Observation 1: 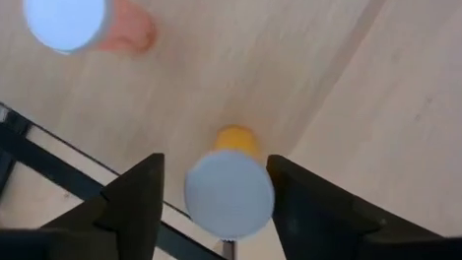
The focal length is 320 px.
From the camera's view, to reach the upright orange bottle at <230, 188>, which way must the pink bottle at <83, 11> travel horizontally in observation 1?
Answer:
right
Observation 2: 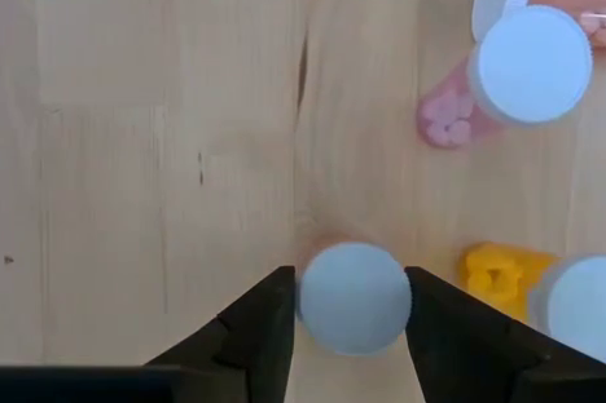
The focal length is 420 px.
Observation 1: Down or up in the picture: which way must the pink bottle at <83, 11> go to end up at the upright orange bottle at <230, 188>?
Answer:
down
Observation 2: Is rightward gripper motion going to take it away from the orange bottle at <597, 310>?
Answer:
no
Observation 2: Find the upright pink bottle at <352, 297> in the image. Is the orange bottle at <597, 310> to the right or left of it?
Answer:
right
